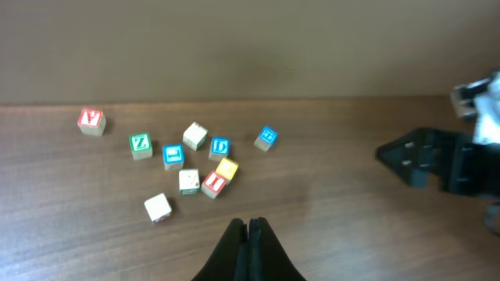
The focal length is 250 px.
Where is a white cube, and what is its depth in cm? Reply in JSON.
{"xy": [195, 133], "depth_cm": 44.3}
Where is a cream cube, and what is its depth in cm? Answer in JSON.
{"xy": [188, 175], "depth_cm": 40.5}
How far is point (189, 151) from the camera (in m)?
0.455
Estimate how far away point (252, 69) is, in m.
0.476
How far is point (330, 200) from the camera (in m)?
0.484
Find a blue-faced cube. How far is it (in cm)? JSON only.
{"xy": [266, 139], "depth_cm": 47.5}
